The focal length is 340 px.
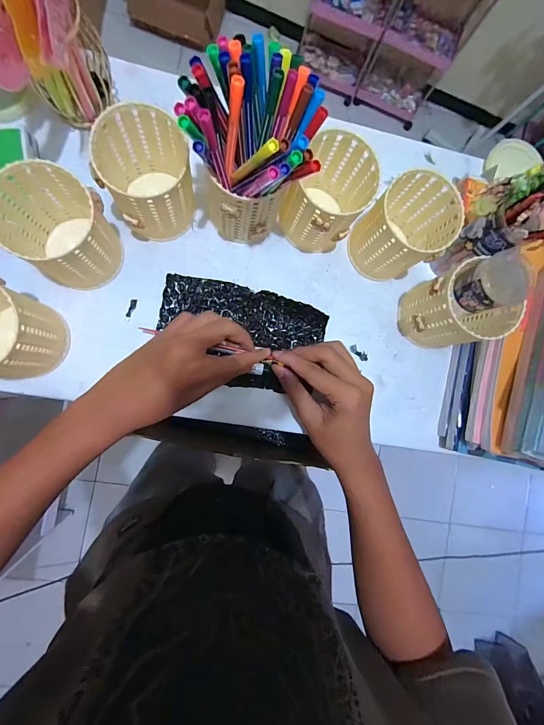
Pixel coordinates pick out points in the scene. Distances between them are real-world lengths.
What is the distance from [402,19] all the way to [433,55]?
187 millimetres

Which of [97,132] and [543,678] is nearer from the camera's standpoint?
[97,132]

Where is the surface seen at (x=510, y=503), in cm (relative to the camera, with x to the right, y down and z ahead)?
(116.4, 69.2, 164.8)

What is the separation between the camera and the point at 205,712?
0.245 metres

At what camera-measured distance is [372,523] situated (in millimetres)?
356

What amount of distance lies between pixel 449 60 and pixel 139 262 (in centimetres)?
167.7

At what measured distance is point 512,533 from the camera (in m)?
1.637

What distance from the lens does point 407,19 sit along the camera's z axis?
1.242 m

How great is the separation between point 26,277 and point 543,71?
195.6cm

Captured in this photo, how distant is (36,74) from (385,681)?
1.995ft

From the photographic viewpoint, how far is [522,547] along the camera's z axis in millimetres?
1647

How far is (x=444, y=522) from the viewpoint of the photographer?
1.604 metres

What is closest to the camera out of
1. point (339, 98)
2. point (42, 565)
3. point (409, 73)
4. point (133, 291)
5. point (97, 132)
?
point (97, 132)

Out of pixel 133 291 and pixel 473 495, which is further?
pixel 473 495

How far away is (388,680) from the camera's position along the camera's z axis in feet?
1.057

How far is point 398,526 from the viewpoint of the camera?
37.0cm

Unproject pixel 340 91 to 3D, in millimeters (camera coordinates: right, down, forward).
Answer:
(317, -1255, 1559)

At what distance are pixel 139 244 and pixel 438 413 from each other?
0.415m

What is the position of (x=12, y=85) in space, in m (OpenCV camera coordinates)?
(-0.208, -0.223, 0.271)

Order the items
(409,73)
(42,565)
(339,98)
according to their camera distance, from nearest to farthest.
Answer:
1. (42,565)
2. (409,73)
3. (339,98)

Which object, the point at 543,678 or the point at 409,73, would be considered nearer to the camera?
the point at 409,73

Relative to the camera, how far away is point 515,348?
14.97 inches

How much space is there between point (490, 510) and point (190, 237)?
1881mm
